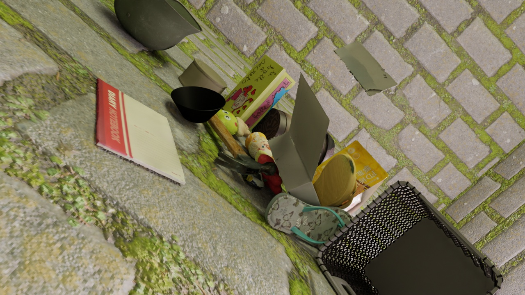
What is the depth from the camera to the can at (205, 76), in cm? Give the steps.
Opposite edges: (189, 65), (221, 93)
Physical size parallel to the image plane ≈ 12.7 cm
Apparent size = sqrt((221 - 189)^2 + (93 - 65)^2) = 43 px
Focal length ≈ 380 px
Distance = focal length * physical size / apparent size = 380 * 12.7 / 43 = 112.2 cm
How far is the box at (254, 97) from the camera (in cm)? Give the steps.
Opposite edges: (282, 66), (235, 116)
Physical size parallel to the image plane ≈ 20.4 cm
Apparent size = sqrt((282 - 235)^2 + (116 - 66)^2) = 69 px
Distance = focal length * physical size / apparent size = 380 * 20.4 / 69 = 112.3 cm
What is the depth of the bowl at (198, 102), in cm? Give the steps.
Opposite edges: (173, 101), (225, 101)
Physical size parallel to the image plane ≈ 12.0 cm
Apparent size = 225 - 173 = 52 px
Distance = focal length * physical size / apparent size = 380 * 12.0 / 52 = 87.7 cm
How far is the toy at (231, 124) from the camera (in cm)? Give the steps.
Opposite edges: (221, 109), (244, 136)
Physical size parallel to the image plane ≈ 9.8 cm
Apparent size = sqrt((244 - 221)^2 + (136 - 109)^2) = 35 px
Distance = focal length * physical size / apparent size = 380 * 9.8 / 35 = 106.4 cm
